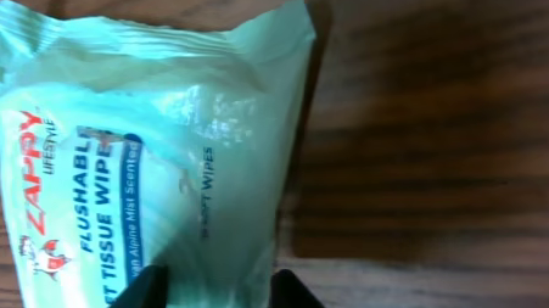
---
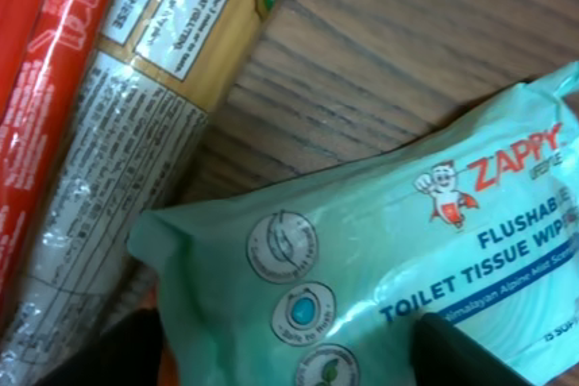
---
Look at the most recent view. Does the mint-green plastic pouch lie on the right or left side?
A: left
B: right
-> B
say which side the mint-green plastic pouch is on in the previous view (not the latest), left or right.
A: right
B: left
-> B
